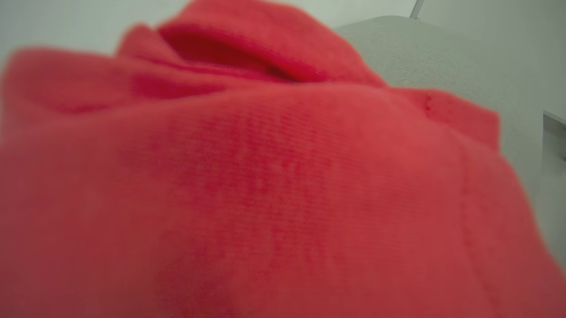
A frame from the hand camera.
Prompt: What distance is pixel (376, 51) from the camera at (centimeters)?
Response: 35cm

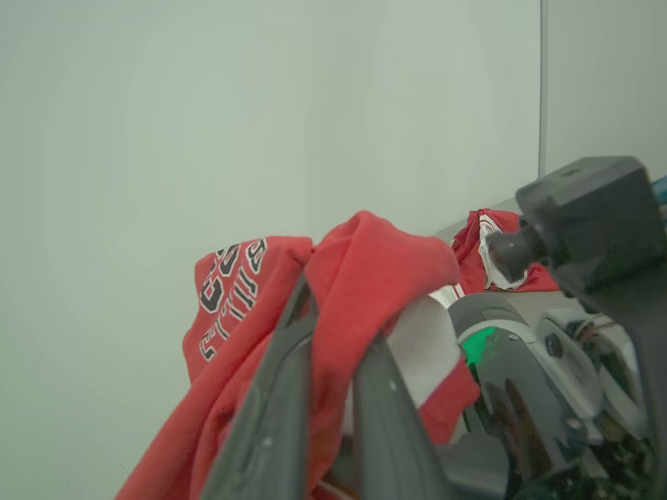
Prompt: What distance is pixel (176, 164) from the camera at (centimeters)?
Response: 54cm

